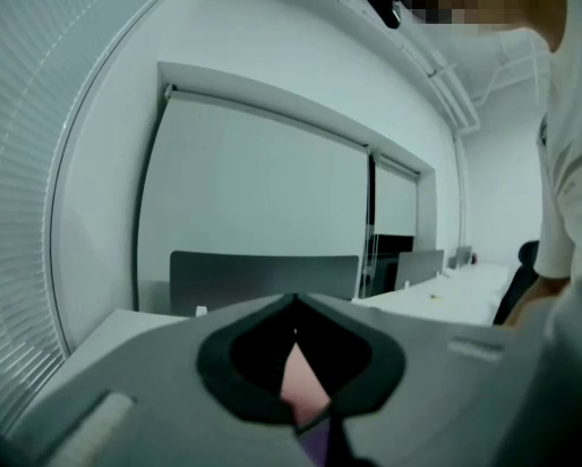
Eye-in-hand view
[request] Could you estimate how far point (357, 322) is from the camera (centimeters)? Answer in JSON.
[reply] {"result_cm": 7}
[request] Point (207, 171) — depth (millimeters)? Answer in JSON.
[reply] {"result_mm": 694}
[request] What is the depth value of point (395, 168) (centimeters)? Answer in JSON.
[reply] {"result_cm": 139}
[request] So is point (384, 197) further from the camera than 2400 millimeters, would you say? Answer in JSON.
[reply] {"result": false}
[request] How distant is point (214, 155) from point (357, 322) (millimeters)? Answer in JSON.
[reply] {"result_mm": 834}
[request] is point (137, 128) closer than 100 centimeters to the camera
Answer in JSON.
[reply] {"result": true}
